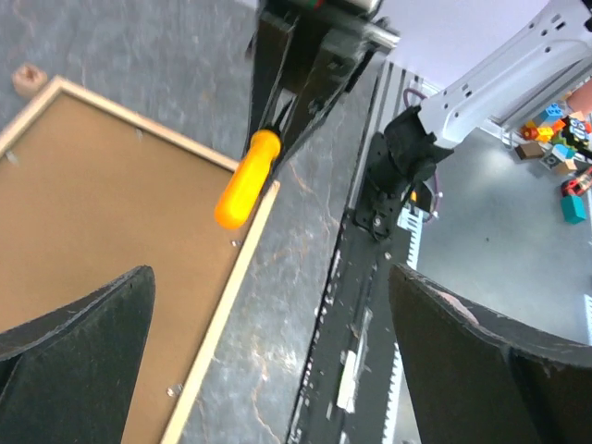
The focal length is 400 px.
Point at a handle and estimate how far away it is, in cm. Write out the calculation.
Position in the image: (238, 201)
Edge pixels: (235, 173), (262, 186)
Span in pixels = √((262 - 235)² + (186 - 173)²) = 30 px
Real span ≈ 1.6 cm
Depth = focal length × real span / span in pixels = 400 × 1.6 / 30 = 21.3 cm
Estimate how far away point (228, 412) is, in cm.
44.1
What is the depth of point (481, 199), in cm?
72.2
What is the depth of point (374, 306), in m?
0.555
